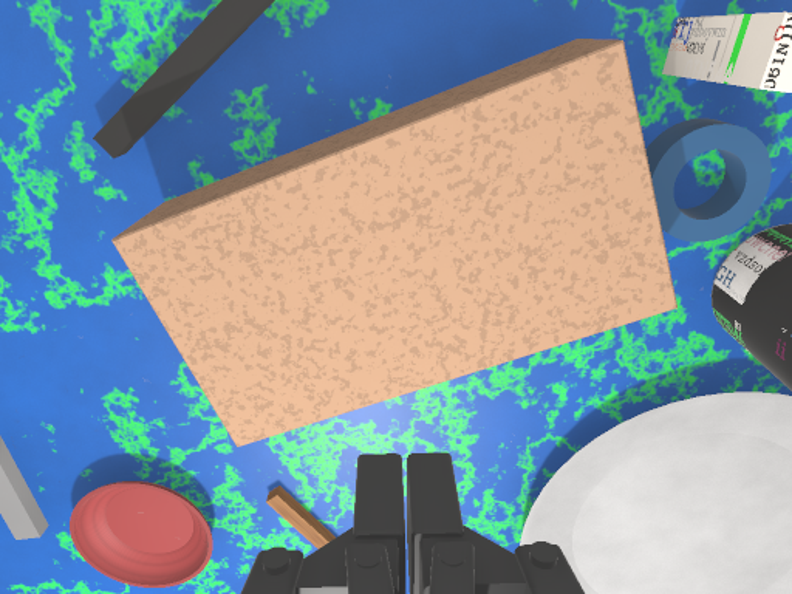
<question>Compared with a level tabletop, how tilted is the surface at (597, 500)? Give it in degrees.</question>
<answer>0</answer>
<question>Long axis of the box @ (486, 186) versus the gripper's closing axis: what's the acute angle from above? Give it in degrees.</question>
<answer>20</answer>
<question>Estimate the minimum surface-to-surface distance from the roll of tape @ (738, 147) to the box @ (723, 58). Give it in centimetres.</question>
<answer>1.6</answer>
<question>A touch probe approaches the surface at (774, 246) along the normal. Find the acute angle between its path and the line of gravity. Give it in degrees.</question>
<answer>90</answer>
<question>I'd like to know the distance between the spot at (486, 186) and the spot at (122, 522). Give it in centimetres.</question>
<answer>31.4</answer>
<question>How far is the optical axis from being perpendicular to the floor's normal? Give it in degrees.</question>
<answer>66</answer>
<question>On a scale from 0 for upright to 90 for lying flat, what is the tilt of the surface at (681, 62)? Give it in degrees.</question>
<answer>0</answer>
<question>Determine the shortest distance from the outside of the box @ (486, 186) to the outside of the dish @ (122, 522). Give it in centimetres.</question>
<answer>8.8</answer>
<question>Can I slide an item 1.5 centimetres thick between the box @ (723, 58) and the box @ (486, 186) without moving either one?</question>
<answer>Yes.</answer>
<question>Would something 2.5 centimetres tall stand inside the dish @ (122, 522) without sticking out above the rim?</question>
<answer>No.</answer>
